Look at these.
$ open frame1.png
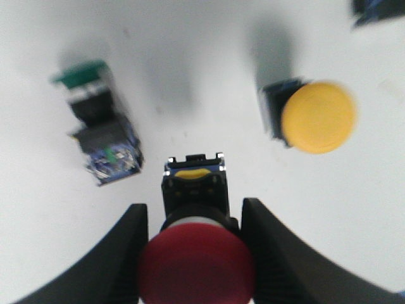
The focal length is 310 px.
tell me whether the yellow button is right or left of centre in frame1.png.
Right
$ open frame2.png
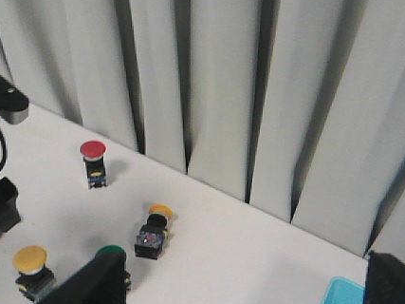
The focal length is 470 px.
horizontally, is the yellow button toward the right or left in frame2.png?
Left
